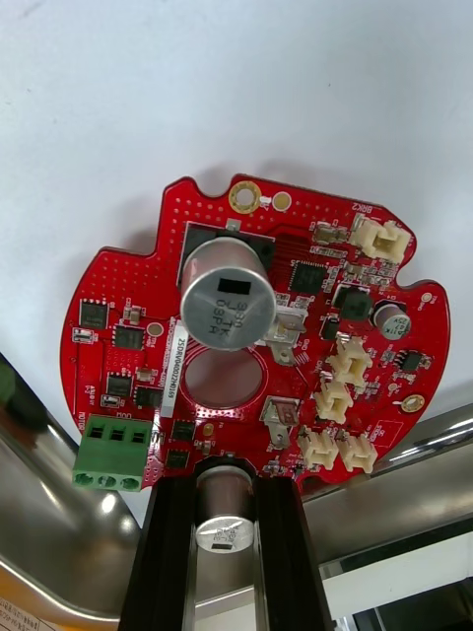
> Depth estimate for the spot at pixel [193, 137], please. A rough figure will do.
Depth: 80 mm.
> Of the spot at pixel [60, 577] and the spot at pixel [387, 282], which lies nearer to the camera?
The spot at pixel [387, 282], I think.
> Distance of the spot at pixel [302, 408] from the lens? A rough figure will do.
The depth is 97 mm.
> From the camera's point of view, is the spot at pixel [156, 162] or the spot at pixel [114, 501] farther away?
The spot at pixel [114, 501] lies farther out.
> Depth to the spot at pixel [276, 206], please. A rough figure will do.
It's 73 mm away.
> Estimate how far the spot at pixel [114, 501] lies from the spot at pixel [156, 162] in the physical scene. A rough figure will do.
About 112 mm.
